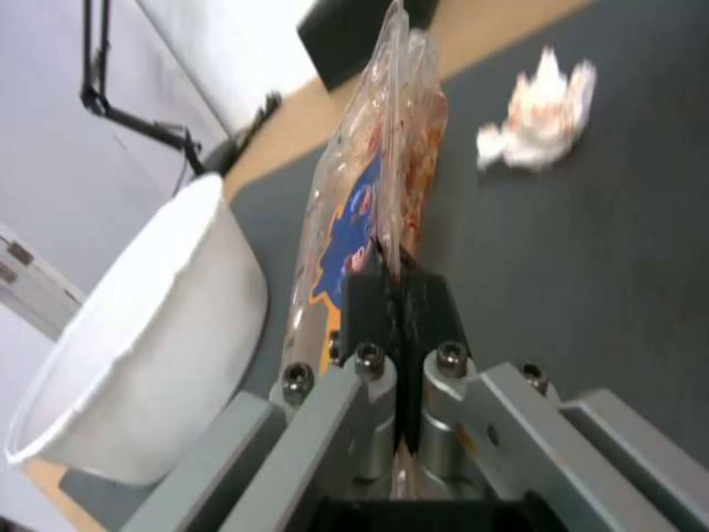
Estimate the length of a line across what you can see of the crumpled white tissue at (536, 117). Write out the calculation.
Physical size ≈ 5.5 cm
Endpoints: (510, 98), (573, 144)
Apparent size = sqrt((573 - 510)^2 + (144 - 98)^2) = 78 px
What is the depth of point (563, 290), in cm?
18.5
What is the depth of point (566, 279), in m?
0.187
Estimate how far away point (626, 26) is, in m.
0.261
